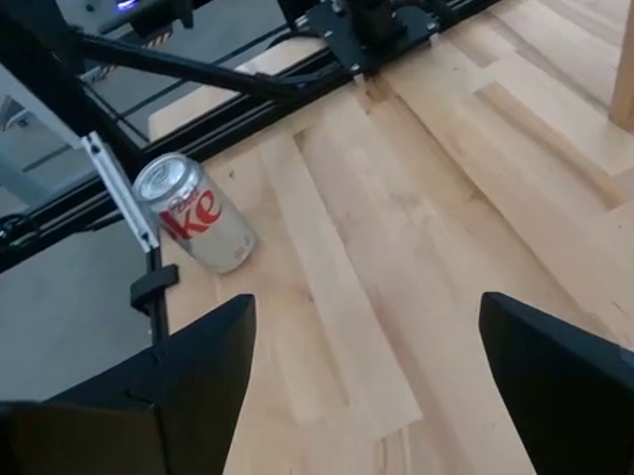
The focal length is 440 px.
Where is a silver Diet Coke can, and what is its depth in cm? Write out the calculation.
Pixel: (201, 219)
Opposite edges: (151, 163), (240, 263)
Span in pixels = sqrt((240 - 151)^2 + (263 - 163)^2) = 134 px
Physical span: about 12.8 cm
Distance = focal length * physical span / span in pixels = 440 * 12.8 / 134 = 42.0 cm
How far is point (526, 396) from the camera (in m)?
0.086
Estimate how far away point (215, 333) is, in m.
0.080
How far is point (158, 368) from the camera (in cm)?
6.7
